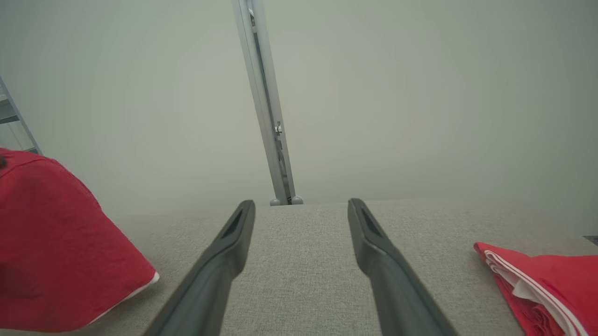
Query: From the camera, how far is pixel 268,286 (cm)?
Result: ~28.5 cm
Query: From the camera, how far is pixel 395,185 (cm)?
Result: ~72.1 cm
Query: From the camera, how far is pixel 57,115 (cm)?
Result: ~81.7 cm
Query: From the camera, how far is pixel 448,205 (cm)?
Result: ~41.4 cm
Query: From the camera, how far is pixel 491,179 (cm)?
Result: ~65.3 cm
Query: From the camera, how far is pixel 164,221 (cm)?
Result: ~51.7 cm
